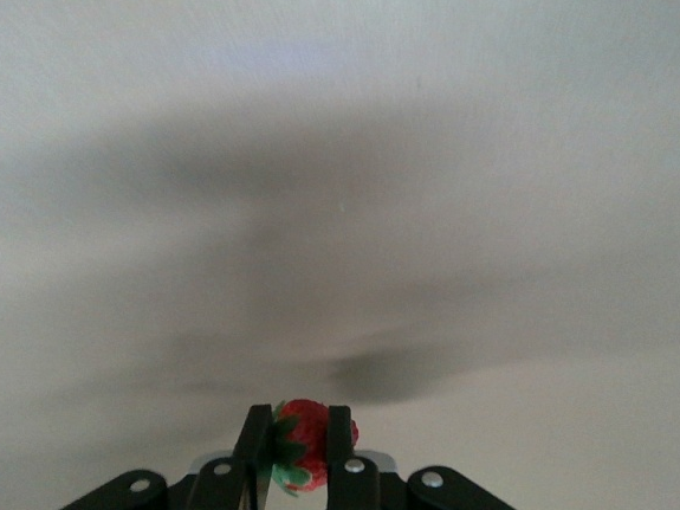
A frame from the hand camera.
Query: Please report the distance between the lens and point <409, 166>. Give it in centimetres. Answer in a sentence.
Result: From the look of it, point <409, 166> is 15.7 cm from the camera.
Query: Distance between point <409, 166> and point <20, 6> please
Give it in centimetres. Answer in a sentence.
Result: A string stretched from point <409, 166> to point <20, 6> would measure 12.9 cm.
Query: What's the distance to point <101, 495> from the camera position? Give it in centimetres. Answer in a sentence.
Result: Seen from the camera, point <101, 495> lies at a depth of 10.4 cm.
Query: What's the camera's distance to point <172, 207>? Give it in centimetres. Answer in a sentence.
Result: The camera sees point <172, 207> at a depth of 16.3 cm.
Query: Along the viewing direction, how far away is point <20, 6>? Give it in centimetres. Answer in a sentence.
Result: In this image, the depth of point <20, 6> is roughly 13.6 cm.
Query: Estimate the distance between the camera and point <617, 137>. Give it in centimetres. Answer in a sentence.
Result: From the lens, point <617, 137> is about 15.4 cm away.
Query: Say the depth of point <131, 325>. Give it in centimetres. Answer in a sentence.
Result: Point <131, 325> has a depth from the camera of 18.4 cm.
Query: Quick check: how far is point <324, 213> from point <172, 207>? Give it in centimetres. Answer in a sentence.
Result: The actual distance between point <324, 213> and point <172, 207> is close to 5.5 cm.
